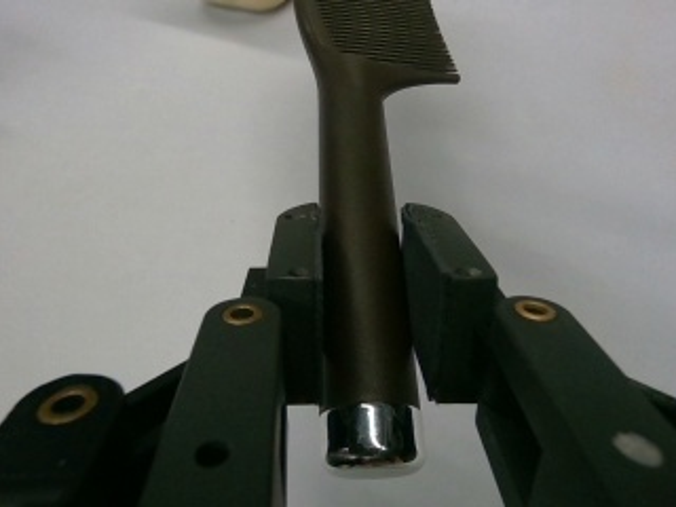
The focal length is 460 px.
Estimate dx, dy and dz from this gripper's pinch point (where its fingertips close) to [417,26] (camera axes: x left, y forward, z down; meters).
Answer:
(-0.021, 0.047, -0.085)

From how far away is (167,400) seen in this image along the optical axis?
69mm

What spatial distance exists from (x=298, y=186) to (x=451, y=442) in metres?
0.13

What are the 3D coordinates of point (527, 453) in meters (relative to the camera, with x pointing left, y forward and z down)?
(-0.027, 0.065, 0.028)

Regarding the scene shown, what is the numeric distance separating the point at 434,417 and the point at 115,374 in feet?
0.42

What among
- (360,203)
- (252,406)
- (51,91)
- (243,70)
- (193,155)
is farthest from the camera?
(51,91)

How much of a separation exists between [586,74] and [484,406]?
21.1 cm

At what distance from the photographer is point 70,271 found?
223 mm

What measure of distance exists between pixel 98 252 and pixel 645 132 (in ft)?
0.85

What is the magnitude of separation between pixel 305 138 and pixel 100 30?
22.2cm

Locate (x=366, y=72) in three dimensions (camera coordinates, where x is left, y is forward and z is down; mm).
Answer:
(-8, 137, -54)

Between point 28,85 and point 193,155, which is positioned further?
point 28,85

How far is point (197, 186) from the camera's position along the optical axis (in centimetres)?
23.6

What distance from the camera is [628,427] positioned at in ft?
0.17

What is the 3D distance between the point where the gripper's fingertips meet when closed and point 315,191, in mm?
114

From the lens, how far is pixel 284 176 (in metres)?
0.23

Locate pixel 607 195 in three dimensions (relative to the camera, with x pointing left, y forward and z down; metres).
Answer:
(-0.110, 0.189, -0.024)

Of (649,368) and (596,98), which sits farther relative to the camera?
(596,98)

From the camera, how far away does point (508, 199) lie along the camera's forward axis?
0.645ft

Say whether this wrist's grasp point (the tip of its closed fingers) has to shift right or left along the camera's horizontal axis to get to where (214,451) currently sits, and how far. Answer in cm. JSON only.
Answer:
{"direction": "left", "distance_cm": 2.0}

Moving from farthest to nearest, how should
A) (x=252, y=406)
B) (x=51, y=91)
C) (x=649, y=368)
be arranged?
(x=51, y=91)
(x=649, y=368)
(x=252, y=406)

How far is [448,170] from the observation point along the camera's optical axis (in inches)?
8.30

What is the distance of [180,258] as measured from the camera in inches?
8.40

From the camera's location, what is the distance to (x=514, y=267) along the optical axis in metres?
0.18

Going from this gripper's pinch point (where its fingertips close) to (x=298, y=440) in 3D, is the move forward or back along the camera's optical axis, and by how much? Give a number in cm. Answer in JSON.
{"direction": "forward", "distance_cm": 4.8}

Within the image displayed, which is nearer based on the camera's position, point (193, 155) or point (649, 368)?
point (649, 368)

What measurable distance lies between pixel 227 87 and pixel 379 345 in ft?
0.78
